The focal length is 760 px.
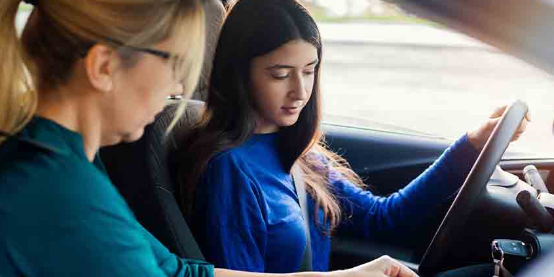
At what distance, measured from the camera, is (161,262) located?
4.48ft

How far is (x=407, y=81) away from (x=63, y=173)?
5952 millimetres

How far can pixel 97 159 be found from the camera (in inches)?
49.8

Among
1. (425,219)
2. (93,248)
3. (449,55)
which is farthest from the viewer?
(449,55)

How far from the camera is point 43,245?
3.26 ft

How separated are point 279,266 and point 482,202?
1.92 feet

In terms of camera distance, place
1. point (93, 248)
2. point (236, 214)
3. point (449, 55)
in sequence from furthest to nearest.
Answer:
point (449, 55)
point (236, 214)
point (93, 248)

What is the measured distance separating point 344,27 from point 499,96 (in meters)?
2.71

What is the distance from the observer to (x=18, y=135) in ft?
3.51

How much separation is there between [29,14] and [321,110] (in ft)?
3.13

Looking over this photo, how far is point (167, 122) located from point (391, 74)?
5.59 metres

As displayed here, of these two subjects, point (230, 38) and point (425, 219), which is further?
point (425, 219)

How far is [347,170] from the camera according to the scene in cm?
229

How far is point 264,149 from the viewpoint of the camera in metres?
1.85

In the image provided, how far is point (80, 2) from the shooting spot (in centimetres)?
110

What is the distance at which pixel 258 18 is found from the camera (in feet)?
5.74

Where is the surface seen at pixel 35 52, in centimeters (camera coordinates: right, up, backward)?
(-36, 13, -113)

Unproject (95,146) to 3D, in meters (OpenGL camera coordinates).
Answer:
(-0.28, -0.01, -1.17)

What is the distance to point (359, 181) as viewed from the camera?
2399mm

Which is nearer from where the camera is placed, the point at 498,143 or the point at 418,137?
the point at 498,143

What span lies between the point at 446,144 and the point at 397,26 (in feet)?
21.1

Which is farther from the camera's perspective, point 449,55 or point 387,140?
point 449,55

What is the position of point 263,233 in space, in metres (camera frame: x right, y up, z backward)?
(-0.03, -0.21, -1.70)
